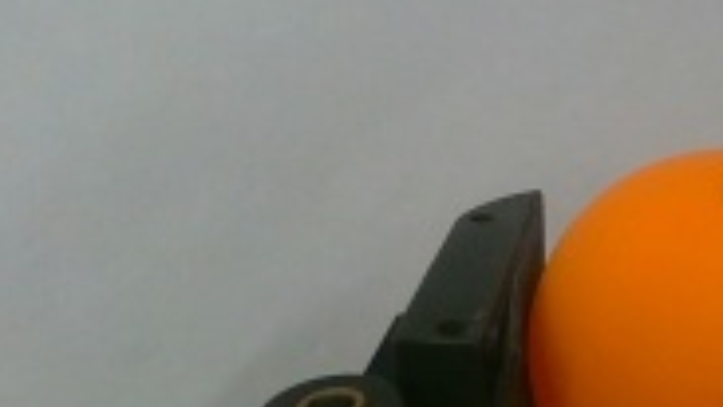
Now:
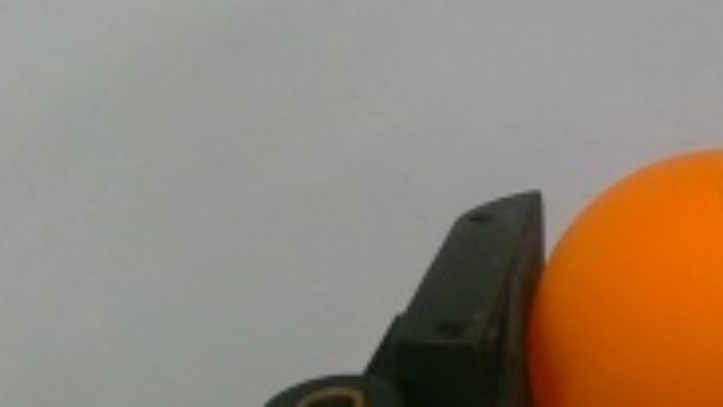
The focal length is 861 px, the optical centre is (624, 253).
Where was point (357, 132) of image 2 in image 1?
out of view
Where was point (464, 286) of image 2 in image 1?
on the gripper
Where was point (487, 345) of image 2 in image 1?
on the gripper
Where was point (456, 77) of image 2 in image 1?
out of view
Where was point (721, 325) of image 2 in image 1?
moved
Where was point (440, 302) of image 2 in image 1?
on the gripper
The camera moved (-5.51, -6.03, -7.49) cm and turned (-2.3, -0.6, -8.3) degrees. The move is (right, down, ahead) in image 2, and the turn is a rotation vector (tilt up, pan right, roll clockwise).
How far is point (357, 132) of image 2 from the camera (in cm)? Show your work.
Same point in image 1: out of view, so can't triangulate
Depth ≈ 23.8 cm
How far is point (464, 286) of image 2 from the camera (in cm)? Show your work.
Same point in image 1: it moves with the camera, so can't triangulate
Depth ≈ 8.5 cm
